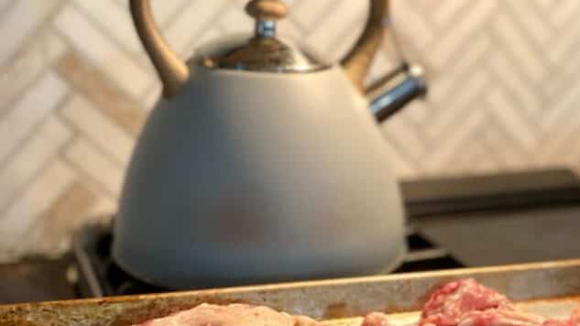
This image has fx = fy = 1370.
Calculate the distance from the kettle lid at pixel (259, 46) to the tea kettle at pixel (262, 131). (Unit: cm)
They're about 7.0 centimetres apart.
